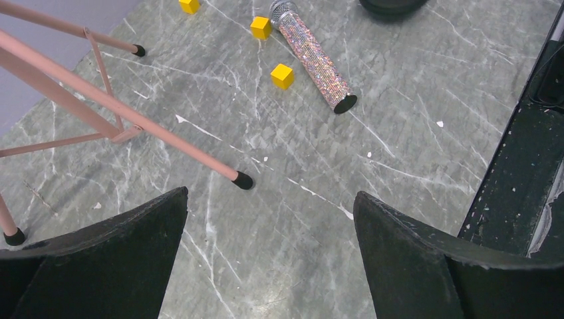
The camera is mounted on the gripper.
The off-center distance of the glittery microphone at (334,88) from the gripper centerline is 7.6 cm right.
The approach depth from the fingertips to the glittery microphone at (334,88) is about 24.7 cm.
